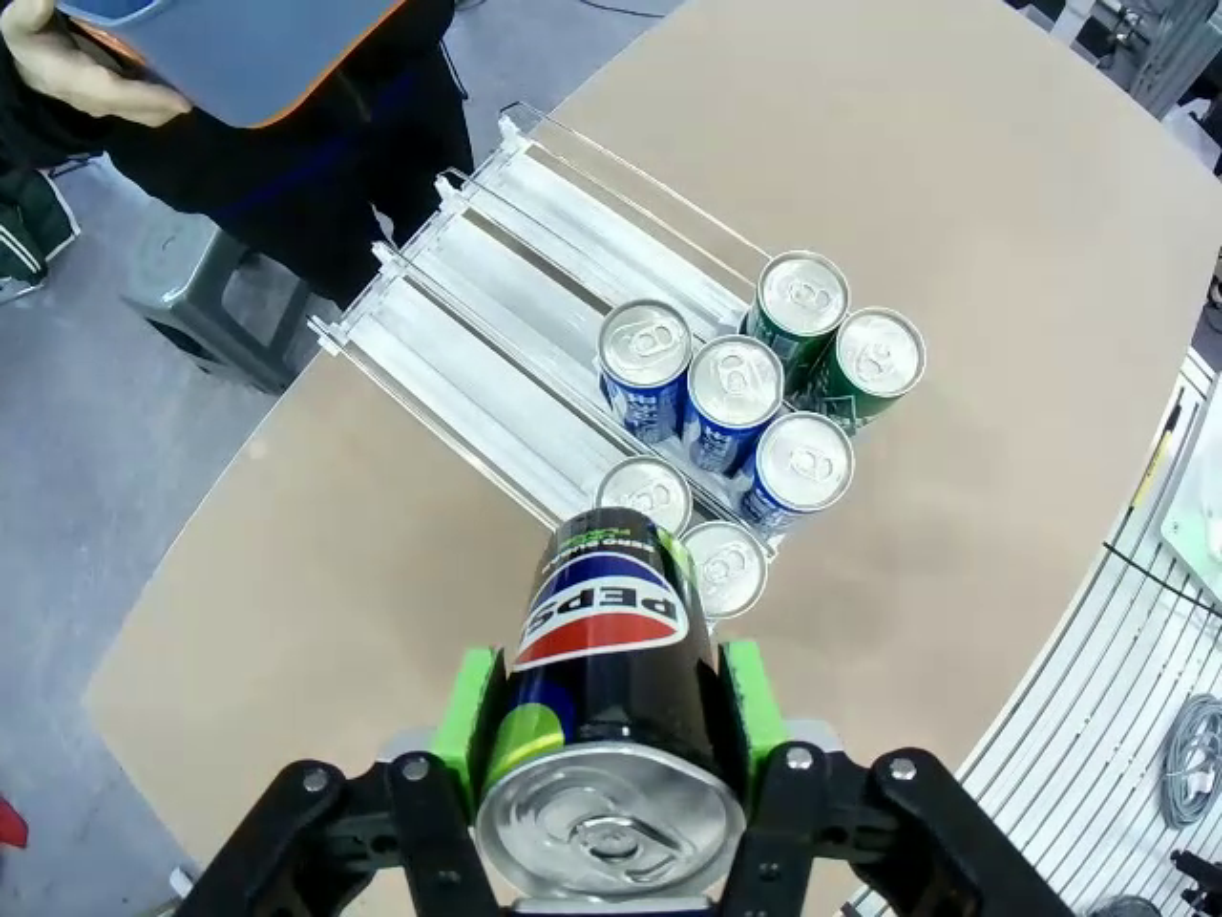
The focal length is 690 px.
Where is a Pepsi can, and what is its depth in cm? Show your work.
Location: (736, 377)
Edges: (688, 400), (777, 407)
Size in the image = √((777 − 688)² + (407 − 400)²) = 89 px
Real size ≈ 4.7 cm
Distance from the camera = focal length × real size / size in the image = 690 × 4.7 / 89 = 36.4 cm
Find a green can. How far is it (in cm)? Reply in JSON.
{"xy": [871, 367], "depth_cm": 35.0}
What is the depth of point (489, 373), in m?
0.509
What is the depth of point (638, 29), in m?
1.671
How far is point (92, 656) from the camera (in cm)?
137.5
